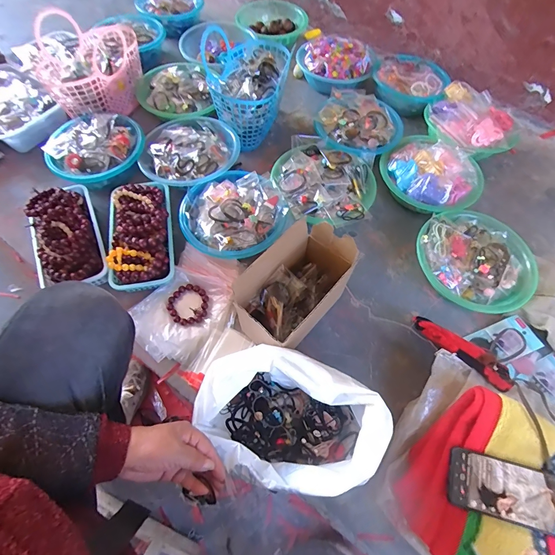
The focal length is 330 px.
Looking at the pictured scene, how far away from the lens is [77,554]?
247 millimetres

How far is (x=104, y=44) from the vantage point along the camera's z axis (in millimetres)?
881

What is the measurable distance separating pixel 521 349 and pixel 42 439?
785 mm

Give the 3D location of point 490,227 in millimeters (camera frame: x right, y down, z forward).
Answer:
(472, -112, 731)

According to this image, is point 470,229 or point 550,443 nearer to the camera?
point 550,443

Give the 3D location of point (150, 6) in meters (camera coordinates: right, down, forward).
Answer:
(-0.437, -0.931, 1.135)

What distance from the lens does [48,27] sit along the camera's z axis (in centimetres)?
98.8

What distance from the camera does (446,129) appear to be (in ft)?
2.749

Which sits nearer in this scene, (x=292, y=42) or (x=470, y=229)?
(x=470, y=229)

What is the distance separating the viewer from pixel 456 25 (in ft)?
3.156

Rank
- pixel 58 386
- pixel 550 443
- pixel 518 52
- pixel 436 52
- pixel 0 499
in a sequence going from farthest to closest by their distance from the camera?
pixel 436 52
pixel 518 52
pixel 550 443
pixel 58 386
pixel 0 499

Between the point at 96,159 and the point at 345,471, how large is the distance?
2.714 ft

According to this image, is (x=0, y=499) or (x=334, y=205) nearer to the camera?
(x=0, y=499)

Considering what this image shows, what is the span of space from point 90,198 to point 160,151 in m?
0.203

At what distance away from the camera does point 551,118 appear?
953 mm

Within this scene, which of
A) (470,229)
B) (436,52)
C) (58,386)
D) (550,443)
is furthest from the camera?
(436,52)

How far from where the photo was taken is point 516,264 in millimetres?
685

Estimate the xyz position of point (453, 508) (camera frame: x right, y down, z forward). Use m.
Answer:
(0.255, 0.336, 0.480)

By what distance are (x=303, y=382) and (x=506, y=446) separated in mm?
322

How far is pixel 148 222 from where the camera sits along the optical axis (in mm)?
661

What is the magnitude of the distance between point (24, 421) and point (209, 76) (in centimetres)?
81.7

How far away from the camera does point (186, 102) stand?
2.883 ft

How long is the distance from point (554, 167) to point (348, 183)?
65.2 centimetres
